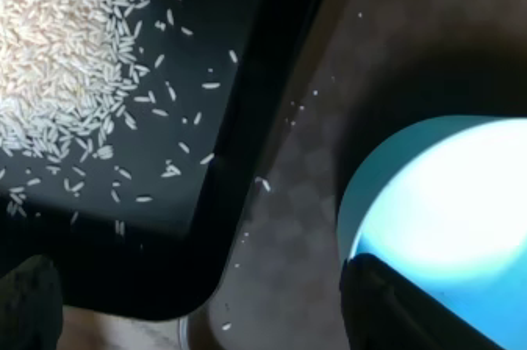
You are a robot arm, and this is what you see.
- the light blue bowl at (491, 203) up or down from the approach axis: down
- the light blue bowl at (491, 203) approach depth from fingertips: 124mm
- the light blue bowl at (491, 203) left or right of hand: right
